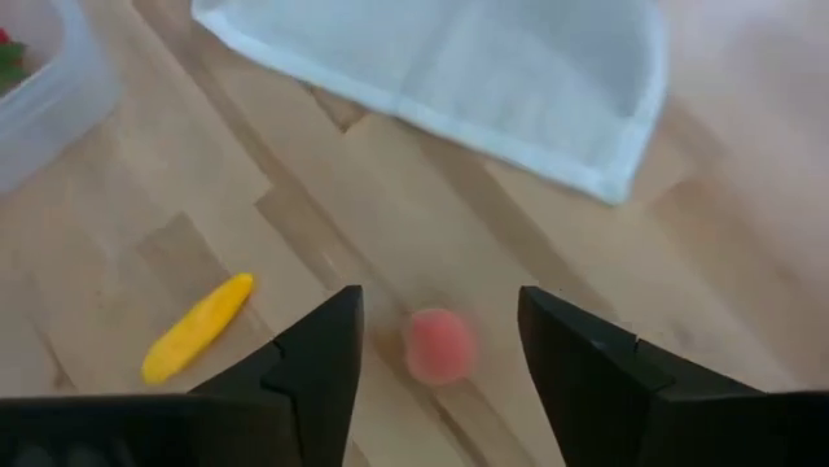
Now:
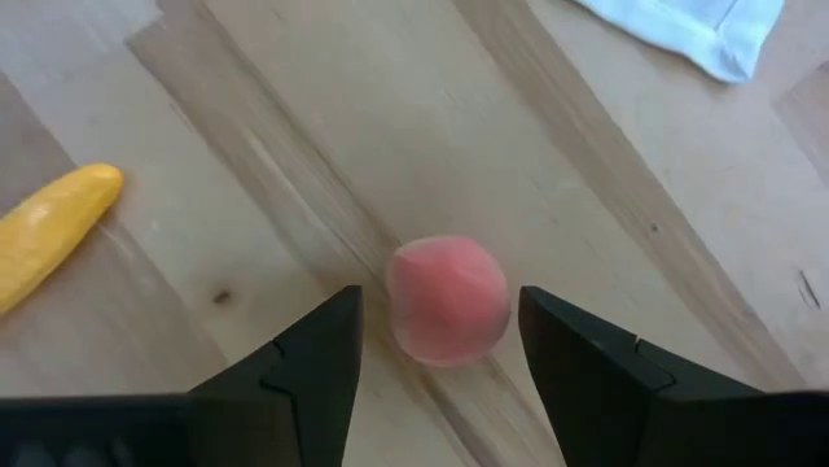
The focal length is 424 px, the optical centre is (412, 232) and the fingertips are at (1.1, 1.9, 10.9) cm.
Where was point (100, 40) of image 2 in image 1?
[241, 203]
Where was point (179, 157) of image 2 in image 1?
[284, 266]
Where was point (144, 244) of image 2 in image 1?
[264, 317]
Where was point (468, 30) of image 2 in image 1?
[449, 184]
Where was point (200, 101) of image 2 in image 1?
[295, 234]
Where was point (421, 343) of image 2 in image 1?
[424, 370]
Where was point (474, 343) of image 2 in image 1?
[458, 372]
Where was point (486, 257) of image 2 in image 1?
[461, 323]
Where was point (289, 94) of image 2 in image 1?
[344, 226]
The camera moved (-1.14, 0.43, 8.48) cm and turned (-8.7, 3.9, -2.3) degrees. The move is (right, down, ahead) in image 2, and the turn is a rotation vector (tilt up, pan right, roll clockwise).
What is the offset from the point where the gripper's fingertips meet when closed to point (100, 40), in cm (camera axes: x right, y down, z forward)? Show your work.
In image 1: (241, 203)
Lens distortion: small
Corrected for the turn = (241, 203) rotated by (8.7, -3.9, 2.3) degrees = (204, 127)
Disparity in x = 204 - 100 = 104 px
Pixels from centre = 204 - 412 = -208 px
Depth = (focal length · move right - pixels from centre · move ahead) / disparity = (424 · (-1.14) - (-208) · 8.48) / 104 = (-483.36 - (-1763.84)) / 104 = 1280.48 / 104 = 12.3 cm
Right of the camera ≈ -9.2 cm
Down from the camera ≈ -5.6 cm
Offset = (right, down, depth) - fingertips = (-9.2, -5.6, 12.3) - (1.1, 1.9, 10.9) = (-10.3, -7.5, 1.4) cm
Between the fingers? no
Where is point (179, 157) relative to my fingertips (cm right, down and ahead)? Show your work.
In image 1: (284, 266)
Lens distortion: small
Corrected for the turn = (284, 266) rotated by (8.7, -3.9, 2.3) degrees = (252, 196)
Disparity in x = 252 - 179 = 73 px
Pixels from centre = 252 - 412 = -160 px
Depth = (focal length · move right - pixels from centre · move ahead) / disparity = (424 · (-1.14) - (-160) · 8.48) / 73 = (-483.36 - (-1356.8)) / 73 = 873.44 / 73 = 12.0 cm
Right of the camera = (x - centre x) · depth / focal length = (179 - 412) · 12.0 / 424 = -6.6 cm
Down from the camera = (y - centre y) · depth / focal length = (157 - 232) · 12.0 / 424 = -2.1 cm
Offset = (right, down, depth) - fingertips = (-6.6, -2.1, 12.0) - (1.1, 1.9, 10.9) = (-7.7, -4.0, 1.1) cm
Between the fingers? no
